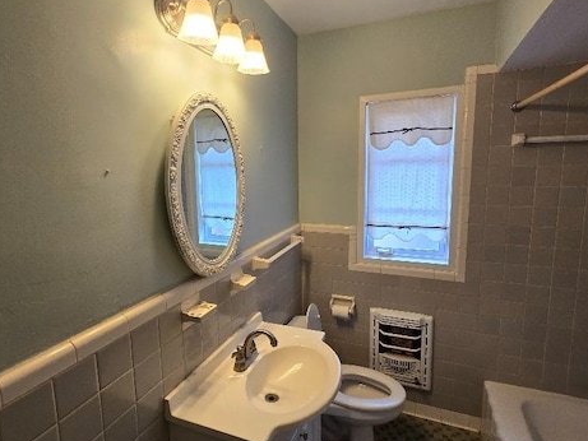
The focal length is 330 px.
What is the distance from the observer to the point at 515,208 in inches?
72.6

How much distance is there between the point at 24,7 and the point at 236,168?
2.78 ft

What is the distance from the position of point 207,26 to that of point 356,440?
2.05 meters

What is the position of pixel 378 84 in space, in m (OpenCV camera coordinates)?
(0.50, -0.82, 1.99)

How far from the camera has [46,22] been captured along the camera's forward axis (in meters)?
0.69

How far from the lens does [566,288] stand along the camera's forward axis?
183 cm

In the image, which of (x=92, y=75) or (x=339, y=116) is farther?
(x=339, y=116)

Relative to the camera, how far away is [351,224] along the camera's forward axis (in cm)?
218

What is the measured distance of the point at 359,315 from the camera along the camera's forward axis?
88.4 inches

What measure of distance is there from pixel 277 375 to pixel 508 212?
149 centimetres

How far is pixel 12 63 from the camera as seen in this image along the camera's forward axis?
0.63 metres

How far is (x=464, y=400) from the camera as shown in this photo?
2.10 meters

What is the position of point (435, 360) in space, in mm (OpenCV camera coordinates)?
(870, 862, 2123)

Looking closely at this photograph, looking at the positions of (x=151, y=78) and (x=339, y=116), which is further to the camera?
(x=339, y=116)

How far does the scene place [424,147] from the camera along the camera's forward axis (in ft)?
6.57

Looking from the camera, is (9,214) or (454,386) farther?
(454,386)

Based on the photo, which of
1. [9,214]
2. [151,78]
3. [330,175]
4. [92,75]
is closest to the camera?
[9,214]

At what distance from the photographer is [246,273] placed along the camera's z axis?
1576mm

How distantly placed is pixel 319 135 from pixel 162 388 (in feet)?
5.41

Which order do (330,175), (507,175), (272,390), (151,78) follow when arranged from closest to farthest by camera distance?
(151,78) < (272,390) < (507,175) < (330,175)

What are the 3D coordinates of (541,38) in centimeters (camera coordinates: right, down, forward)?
(99, -73, 136)

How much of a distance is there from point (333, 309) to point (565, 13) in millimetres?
1794

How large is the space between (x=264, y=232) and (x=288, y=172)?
48 centimetres
